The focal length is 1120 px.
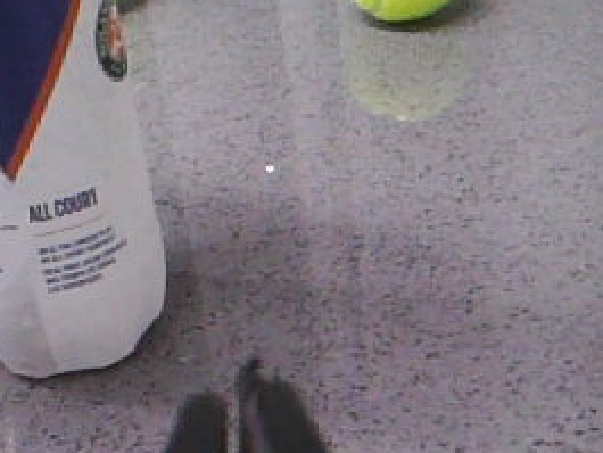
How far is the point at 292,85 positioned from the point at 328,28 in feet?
0.24

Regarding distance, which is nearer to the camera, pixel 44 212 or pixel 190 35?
pixel 44 212

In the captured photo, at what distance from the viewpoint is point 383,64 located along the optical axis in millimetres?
582

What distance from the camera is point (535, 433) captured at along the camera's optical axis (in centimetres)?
35.1

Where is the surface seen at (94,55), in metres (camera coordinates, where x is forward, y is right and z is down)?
(0.333, -0.062, -0.052)

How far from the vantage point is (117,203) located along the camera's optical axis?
1.182 feet

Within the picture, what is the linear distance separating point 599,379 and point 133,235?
157 mm

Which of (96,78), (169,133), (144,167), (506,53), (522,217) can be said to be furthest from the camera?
(506,53)

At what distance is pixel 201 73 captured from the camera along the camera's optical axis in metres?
0.59

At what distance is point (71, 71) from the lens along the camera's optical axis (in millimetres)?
329

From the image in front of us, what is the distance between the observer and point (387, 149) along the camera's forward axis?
50.7 centimetres

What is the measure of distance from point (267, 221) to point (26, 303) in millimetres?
129

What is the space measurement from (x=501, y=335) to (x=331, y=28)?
28.5cm

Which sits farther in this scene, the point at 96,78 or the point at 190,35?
the point at 190,35

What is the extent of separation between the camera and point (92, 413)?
0.37 metres

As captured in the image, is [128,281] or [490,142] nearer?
[128,281]

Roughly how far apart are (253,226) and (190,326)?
69 millimetres

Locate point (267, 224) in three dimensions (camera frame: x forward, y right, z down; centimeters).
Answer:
(46.2, -1.4, -0.1)

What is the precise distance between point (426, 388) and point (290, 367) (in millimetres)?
46

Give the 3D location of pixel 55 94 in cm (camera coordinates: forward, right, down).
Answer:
(32.9, -7.3, -3.9)

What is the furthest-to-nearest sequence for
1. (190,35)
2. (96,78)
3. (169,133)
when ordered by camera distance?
(190,35) > (169,133) > (96,78)

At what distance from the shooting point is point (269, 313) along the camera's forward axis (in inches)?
16.17

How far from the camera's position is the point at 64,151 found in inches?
13.38
